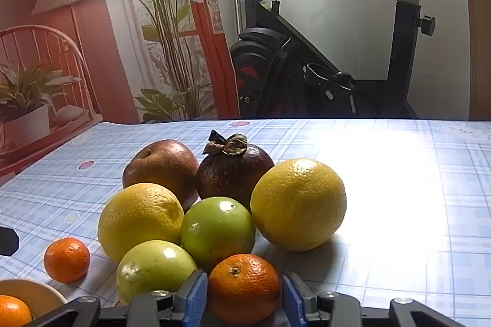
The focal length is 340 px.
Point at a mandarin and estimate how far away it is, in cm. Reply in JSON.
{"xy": [244, 289], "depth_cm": 13.6}
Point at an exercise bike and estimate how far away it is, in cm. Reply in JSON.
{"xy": [312, 73], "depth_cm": 78.6}
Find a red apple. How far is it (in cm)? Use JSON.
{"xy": [162, 167], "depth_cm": 24.2}
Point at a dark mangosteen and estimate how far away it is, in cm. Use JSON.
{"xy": [235, 169], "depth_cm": 22.7}
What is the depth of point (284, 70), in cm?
107.8
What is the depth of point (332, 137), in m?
0.351
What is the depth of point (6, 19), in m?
0.627
